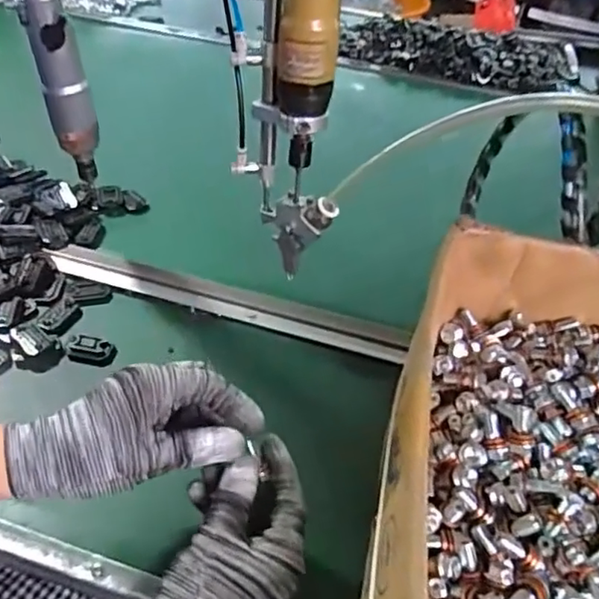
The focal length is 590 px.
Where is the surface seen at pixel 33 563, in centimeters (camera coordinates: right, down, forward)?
(-17.9, 17.8, 38.0)

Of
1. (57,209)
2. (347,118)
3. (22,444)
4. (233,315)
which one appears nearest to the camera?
(22,444)

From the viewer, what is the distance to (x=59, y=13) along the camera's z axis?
457 mm

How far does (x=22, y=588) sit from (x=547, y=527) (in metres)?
0.50

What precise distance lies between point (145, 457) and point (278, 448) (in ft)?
0.29

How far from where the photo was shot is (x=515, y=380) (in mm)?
414

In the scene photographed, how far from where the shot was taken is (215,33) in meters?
1.11

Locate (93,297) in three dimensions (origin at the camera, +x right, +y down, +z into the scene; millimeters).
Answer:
(-202, -2, 567)

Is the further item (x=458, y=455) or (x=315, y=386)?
(x=315, y=386)

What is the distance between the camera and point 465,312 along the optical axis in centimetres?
46.7

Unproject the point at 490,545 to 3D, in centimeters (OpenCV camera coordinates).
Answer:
(10.8, 14.1, 34.3)

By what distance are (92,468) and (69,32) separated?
0.35m

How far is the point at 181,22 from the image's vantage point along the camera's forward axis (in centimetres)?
112.6

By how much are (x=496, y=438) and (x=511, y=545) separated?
0.218 feet

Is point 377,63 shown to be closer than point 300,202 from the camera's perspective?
No

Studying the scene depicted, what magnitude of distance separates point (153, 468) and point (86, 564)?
0.368 feet

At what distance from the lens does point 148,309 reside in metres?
0.57

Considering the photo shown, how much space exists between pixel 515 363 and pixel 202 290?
0.970 ft

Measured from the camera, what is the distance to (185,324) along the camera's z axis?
56.1 cm

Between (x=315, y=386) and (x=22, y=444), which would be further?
(x=315, y=386)

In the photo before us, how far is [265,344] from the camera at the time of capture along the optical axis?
550 millimetres

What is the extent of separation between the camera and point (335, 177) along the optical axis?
96.4 cm

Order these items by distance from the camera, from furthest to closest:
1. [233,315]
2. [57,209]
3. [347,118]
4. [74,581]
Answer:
1. [347,118]
2. [57,209]
3. [233,315]
4. [74,581]
